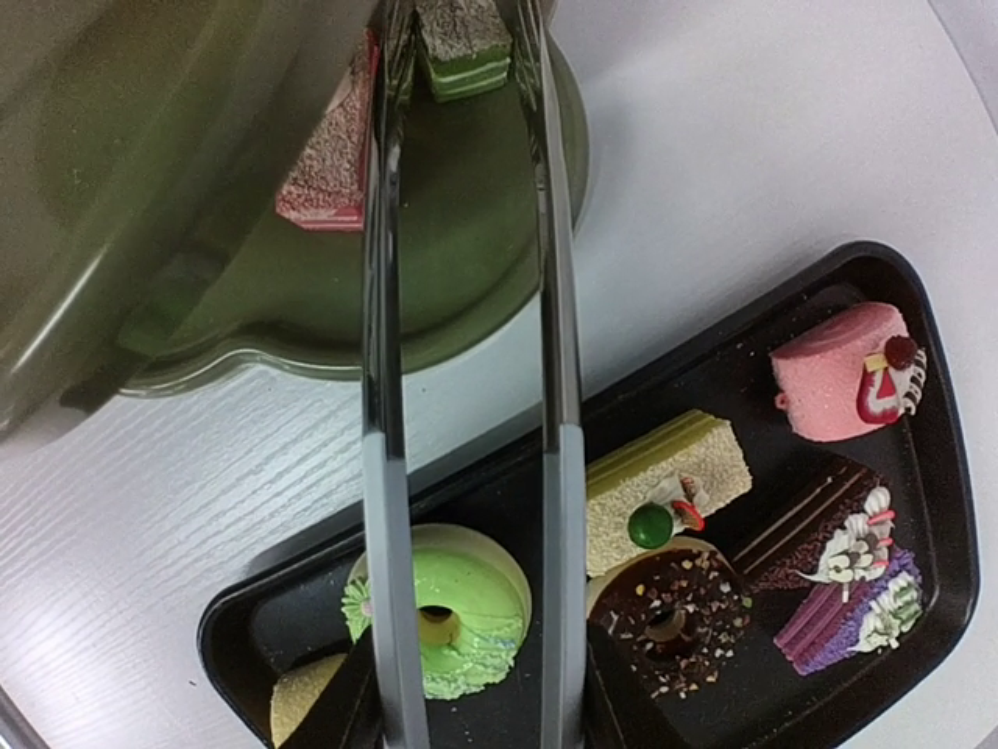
1. how much further does the gripper need to advance to be level with the green layered cake at column 463, row 47
Give it in centimetres. Format: JSON
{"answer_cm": 11.8}
2. What side-to-side motion aligns the claw with the chocolate doughnut at column 671, row 617, in centimetres? Format: JSON Positive means right.
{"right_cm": 7.2}
3. The purple cake at column 850, row 610 is on the left or the right of the end effector? Format: JSON
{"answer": "right"}
4. Say how far the tool tip is from the cream slice at column 671, row 476. Give it in centimetres. Format: JSON
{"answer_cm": 9.6}
5. Is the gripper to the left of the green doughnut at column 445, row 599 in the image? Format: JSON
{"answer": false}
6. From the wrist camera view, how far is the pink roll at column 842, row 392 from the fingertips, in centimetres? Format: JSON
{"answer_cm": 14.7}
7. How much higher or lower than the tool line is the green layered cake at column 463, row 47, as seen by the wrist camera, in centimetres? Format: JSON Positive means down.
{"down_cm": -11.5}
